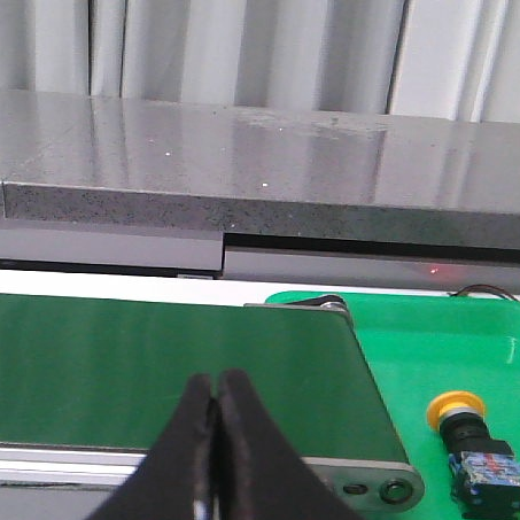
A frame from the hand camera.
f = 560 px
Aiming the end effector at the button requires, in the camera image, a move down.
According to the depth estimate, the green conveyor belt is 33 cm from the camera.
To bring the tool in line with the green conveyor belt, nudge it left.
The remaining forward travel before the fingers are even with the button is 18 cm.
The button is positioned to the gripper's right.
